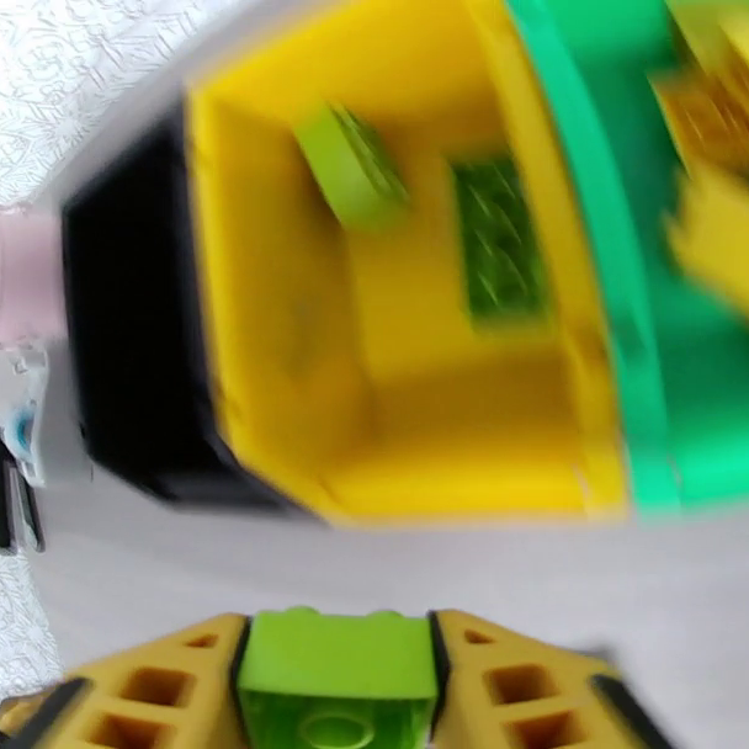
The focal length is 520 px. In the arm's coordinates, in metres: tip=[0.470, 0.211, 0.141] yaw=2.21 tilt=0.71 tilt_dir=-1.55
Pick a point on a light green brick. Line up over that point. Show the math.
Light green brick: at (339, 659)
Spot straight below the gripper: (360, 637)
Gap right in the picture ~ 0.004 m
Gap up in the picture ~ 0.004 m
Picture right, in the arm's axes = (cos(yaw), sin(yaw)) = (cos(2.21), sin(2.21)) = (-0.597, 0.803)
Picture up, in the arm's axes = (-sin(yaw), cos(yaw)) = (-0.803, -0.597)
Move = gap right * picture right + gap up * picture up = 0.004 * (-0.597, 0.803) + 0.004 * (-0.803, -0.597) = (-0.006, 0.001) m
Goal = tip + move = (0.470, 0.211) + (-0.006, 0.001) = (0.464, 0.212) m
Length of the move = sqrt((-0.006)**2 + 0.001**2) = 0.006 m
Lined up before the move (within 0.02 m)? 0.006 < 0.02, so yes
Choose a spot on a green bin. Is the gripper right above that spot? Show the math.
Green bin: at (647, 370)
Spot straight below the gripper: (360, 637)
Gap right in the picture ~ 0.044 m
Gap up in the picture ~ 0.049 m
Picture right, in the arm's axes = (cos(yaw), sin(yaw)) = (cos(2.21), sin(2.21)) = (-0.597, 0.803)
Picture up, in the arm's axes = (-sin(yaw), cos(yaw)) = (-0.803, -0.597)
Move = gap right * picture right + gap up * picture up = 0.044 * (-0.597, 0.803) + 0.049 * (-0.803, -0.597) = (-0.066, 0.006) m
Goal = tip + move = (0.470, 0.211) + (-0.066, 0.006) = (0.404, 0.217) m
Length of the move = sqrt((-0.066)**2 + 0.006**2) = 0.066 m
Lined up (within 0.02 m)? 0.066 >= 0.02, so no
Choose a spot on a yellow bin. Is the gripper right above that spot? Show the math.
Yellow bin: at (413, 345)
Spot straight below the gripper: (360, 637)
Gap right in the picture ~ -0.053 m (measured in the arm's xy plane; from this camera angle, the point appears right of the landing spot)
Gap up in the picture ~ 0.051 m
Picture right, in the arm's axes = (cos(yaw), sin(yaw)) = (cos(2.21), sin(2.21)) = (-0.597, 0.803)
Picture up, in the arm's axes = (-sin(yaw), cos(yaw)) = (-0.803, -0.597)
Move = gap right * picture right + gap up * picture up = -0.053 * (-0.597, 0.803) + 0.051 * (-0.803, -0.597) = (-0.009, -0.073) m
Goal = tip + move = (0.470, 0.211) + (-0.009, -0.073) = (0.461, 0.138) m
Length of the move = sqrt((-0.009)**2 + (-0.073)**2) = 0.074 m
Lined up (within 0.02 m)? 0.074 >= 0.02, so no
